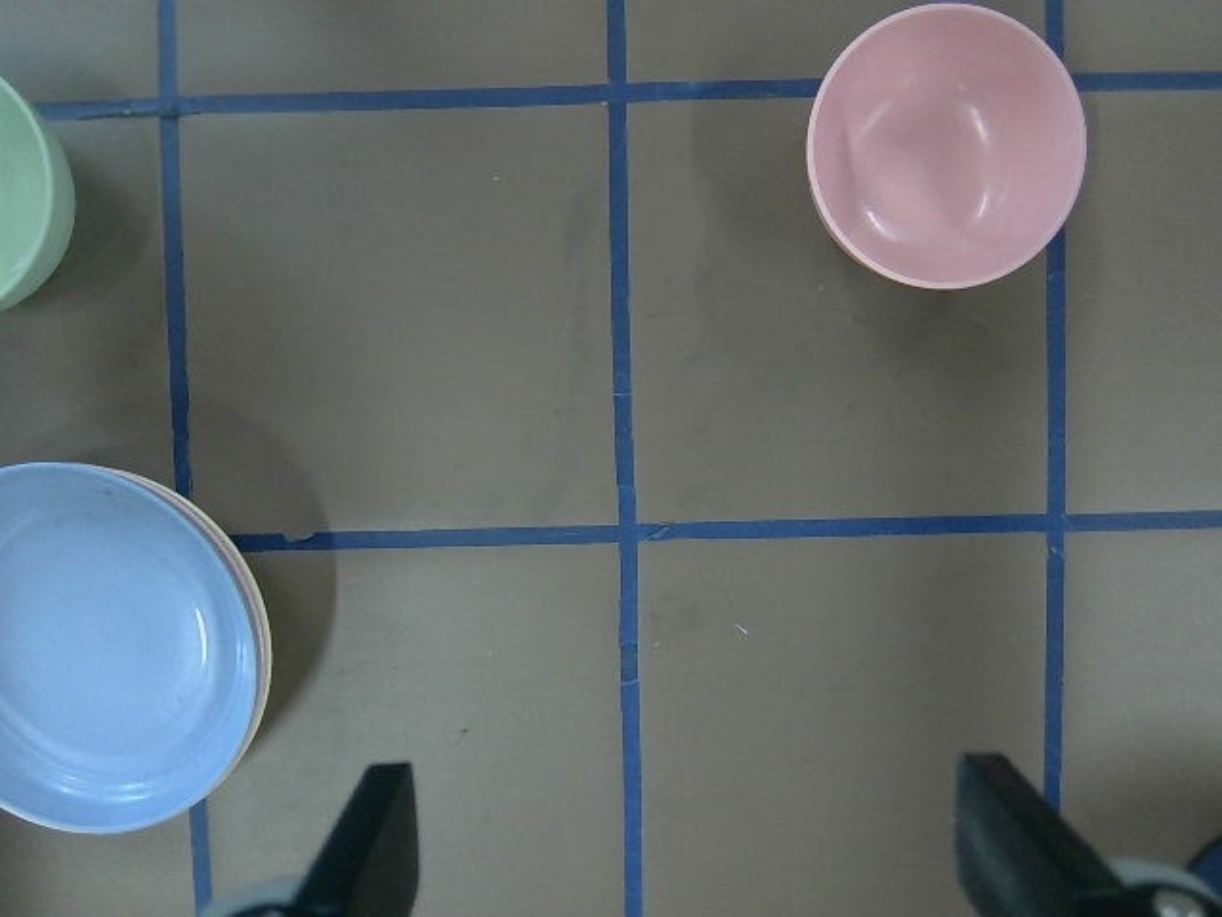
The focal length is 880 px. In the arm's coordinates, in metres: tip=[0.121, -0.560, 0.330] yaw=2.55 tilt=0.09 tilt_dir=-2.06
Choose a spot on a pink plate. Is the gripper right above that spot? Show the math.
Pink plate: pixel (948, 125)
Going straight down, the gripper lands at: (645, 563)
Error right in the picture ≈ 0.164 m
Error up in the picture ≈ 0.233 m
Picture right, in the arm's axes = (cos(yaw), sin(yaw)) = (cos(2.55), sin(2.55)) = (-0.830, 0.558)
Picture up, in the arm's axes = (-sin(yaw), cos(yaw)) = (-0.558, -0.830)
Move = error right × picture right + error up × picture up = 0.164 × (-0.830, 0.558) + 0.233 × (-0.558, -0.830) = (-0.266, -0.102) m
Target = tip + move = (0.121, -0.560) + (-0.266, -0.102) = (-0.145, -0.662) m
Distance to move = √((-0.266)² + (-0.102)²) = 0.285 m
Lined up (within 0.02 m)? 0.285 ≥ 0.02, so no
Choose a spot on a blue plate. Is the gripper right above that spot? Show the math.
Blue plate: pixel (128, 640)
Going straight down, the gripper lands at: (645, 563)
Error right in the picture ≈ -0.289 m
Error up in the picture ≈ -0.038 m
Picture right, in the arm's axes = (cos(yaw), sin(yaw)) = (cos(2.55), sin(2.55)) = (-0.830, 0.558)
Picture up, in the arm's axes = (-sin(yaw), cos(yaw)) = (-0.558, -0.830)
Move = error right × picture right + error up × picture up = -0.289 × (-0.830, 0.558) + (-0.038) × (-0.558, -0.830) = (0.261, -0.130) m
Target = tip + move = (0.121, -0.560) + (0.261, -0.130) = (0.382, -0.690) m
Distance to move = √(0.261² + (-0.130)²) = 0.292 m
Lined up (within 0.02 m)? 0.292 ≥ 0.02, so no
